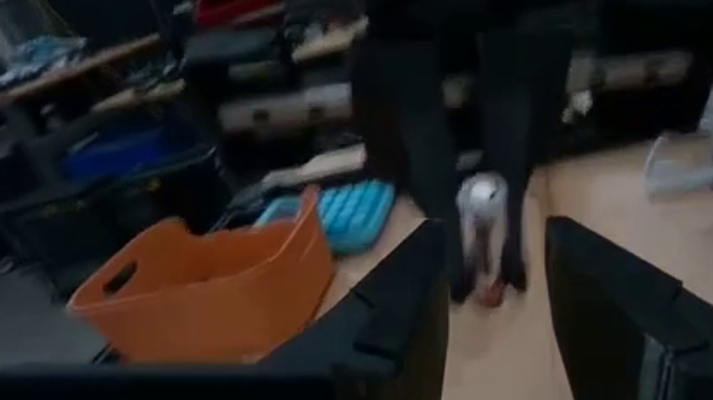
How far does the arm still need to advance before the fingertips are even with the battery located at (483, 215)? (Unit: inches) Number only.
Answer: 1.0
